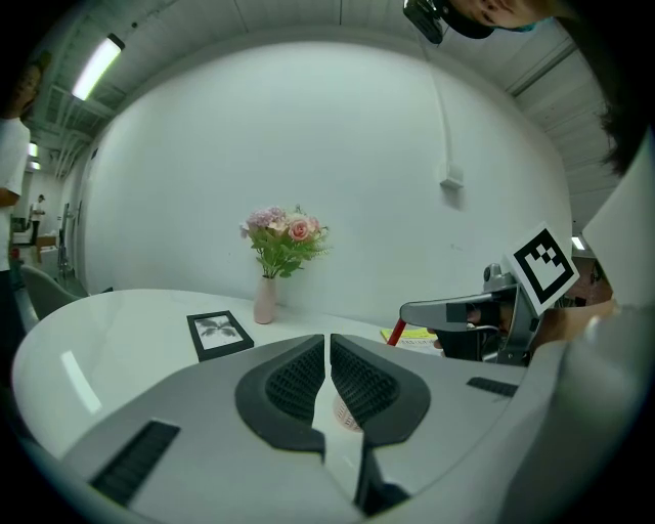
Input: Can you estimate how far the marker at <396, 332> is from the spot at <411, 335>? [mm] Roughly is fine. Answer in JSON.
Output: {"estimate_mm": 339}
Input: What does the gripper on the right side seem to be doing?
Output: It seems to be holding a red pen-like object over some yellow and white paper, perhaps to write or draw.
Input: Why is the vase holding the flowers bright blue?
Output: It's actually pale pink.
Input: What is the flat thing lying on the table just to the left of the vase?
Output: It is a black-framed picture of something dark and leafy on a pale background.
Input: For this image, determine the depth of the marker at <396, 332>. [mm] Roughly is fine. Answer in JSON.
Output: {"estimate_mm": 179}
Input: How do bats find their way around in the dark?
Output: Most bats use echolocation, making high-pitched calls and listening for the echoes.
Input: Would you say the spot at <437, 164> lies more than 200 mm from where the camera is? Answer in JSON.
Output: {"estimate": true}
